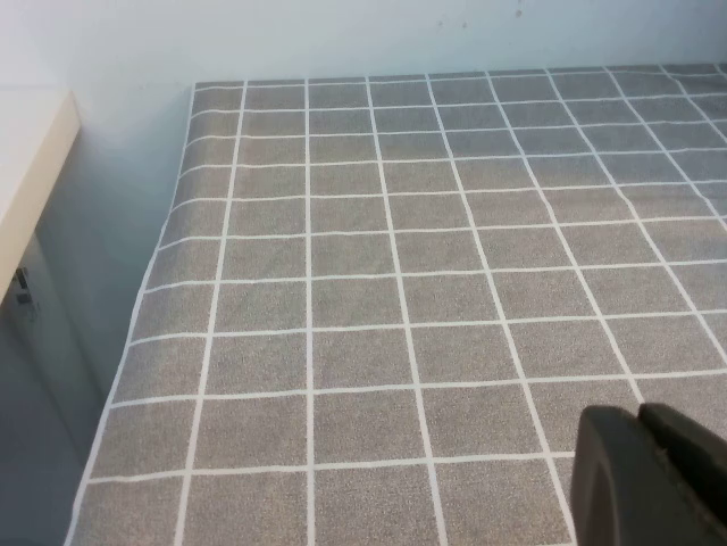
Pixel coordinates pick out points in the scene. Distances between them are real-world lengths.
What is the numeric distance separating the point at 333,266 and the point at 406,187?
0.322 ft

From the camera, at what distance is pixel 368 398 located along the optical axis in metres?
0.332

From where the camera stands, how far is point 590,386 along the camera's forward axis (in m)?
0.334

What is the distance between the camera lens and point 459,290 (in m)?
0.391

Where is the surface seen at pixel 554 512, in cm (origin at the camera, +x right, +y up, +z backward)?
(7.9, -9.8, -28.4)

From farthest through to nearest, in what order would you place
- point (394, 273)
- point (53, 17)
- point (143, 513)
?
point (53, 17) > point (394, 273) > point (143, 513)

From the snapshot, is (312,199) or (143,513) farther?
(312,199)

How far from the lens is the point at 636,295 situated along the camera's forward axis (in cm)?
38.3

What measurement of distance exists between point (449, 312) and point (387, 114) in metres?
0.236

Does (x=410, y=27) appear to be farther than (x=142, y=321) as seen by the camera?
Yes

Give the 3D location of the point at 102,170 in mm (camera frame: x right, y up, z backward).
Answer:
(-247, 100, -646)

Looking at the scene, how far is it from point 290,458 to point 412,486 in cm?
5.6

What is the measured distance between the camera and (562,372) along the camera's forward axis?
1.121 feet

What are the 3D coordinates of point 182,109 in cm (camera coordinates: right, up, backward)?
(-16.5, 15.0, -61.9)

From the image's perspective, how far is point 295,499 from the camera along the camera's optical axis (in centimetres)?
29.1

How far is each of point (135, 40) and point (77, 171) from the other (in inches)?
5.73

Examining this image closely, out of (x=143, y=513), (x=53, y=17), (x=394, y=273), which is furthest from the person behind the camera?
(x=53, y=17)

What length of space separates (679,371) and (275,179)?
28.9 cm

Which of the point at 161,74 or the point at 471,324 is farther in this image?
the point at 161,74

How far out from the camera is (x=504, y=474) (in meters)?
0.298

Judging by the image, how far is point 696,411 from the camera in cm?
32.1

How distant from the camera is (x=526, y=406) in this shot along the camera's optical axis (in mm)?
325

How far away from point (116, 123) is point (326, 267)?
31.6cm
